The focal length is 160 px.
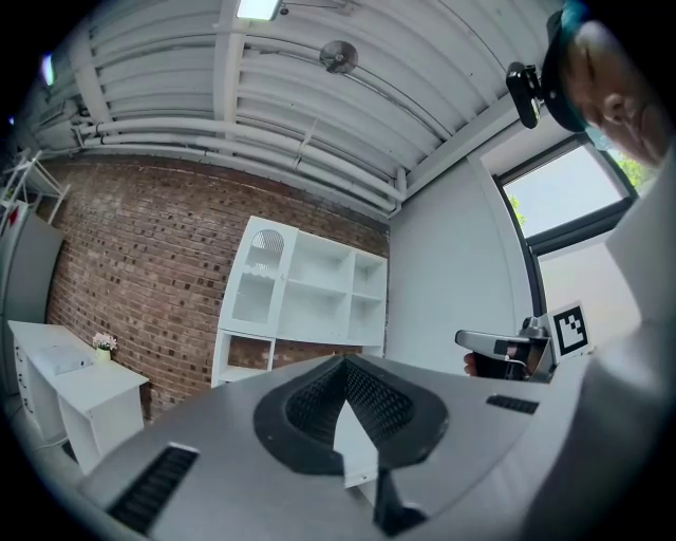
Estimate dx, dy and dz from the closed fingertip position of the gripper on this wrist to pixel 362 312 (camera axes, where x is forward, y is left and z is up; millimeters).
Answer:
(1156, -184, -283)

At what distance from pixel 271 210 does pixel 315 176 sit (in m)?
0.460

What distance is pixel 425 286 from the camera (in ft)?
3.904

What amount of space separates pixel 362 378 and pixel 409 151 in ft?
5.828

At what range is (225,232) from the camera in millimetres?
1037

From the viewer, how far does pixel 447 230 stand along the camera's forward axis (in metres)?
1.091

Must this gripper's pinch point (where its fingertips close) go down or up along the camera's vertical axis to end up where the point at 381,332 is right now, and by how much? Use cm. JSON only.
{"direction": "down", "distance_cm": 36.7}

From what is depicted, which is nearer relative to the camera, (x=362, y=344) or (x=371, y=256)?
(x=362, y=344)

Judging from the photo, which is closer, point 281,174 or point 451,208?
point 451,208

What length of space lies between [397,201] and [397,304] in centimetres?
101.7

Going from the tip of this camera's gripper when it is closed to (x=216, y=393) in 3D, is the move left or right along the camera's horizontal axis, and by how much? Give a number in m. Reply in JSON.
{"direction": "left", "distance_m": 0.065}

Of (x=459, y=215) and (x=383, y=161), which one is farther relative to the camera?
(x=383, y=161)

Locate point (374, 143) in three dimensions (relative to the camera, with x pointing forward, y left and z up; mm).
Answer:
(1208, -321, 1167)

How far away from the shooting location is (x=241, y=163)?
1.075m

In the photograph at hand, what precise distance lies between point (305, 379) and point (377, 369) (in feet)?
0.136

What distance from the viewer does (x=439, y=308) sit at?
1026mm

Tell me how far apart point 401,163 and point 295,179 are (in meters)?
1.052

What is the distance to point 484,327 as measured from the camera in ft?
2.350

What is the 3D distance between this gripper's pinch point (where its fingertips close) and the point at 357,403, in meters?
0.041

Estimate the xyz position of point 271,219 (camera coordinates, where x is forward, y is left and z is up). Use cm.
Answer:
(122.1, 55.2, 42.7)

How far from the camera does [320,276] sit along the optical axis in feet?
3.949

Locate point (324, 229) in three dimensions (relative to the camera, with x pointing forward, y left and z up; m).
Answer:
(1.413, 0.130, 0.374)

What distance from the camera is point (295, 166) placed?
43.86 inches

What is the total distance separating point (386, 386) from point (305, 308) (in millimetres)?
1085

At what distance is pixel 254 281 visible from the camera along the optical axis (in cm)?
84.0
